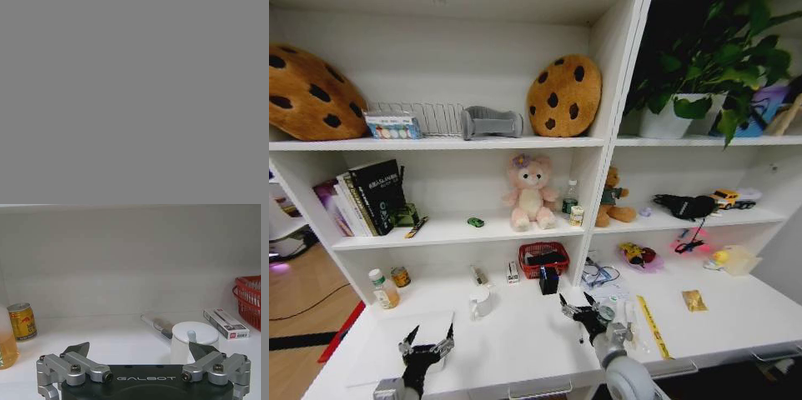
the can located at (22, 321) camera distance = 553 mm.
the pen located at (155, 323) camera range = 608 mm.
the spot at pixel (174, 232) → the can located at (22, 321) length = 492 mm.
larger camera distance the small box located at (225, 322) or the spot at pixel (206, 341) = The small box located at (225, 322).
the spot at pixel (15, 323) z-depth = 549 mm.
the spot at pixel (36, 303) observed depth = 695 mm.
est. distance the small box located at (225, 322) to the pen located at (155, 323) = 192 mm.
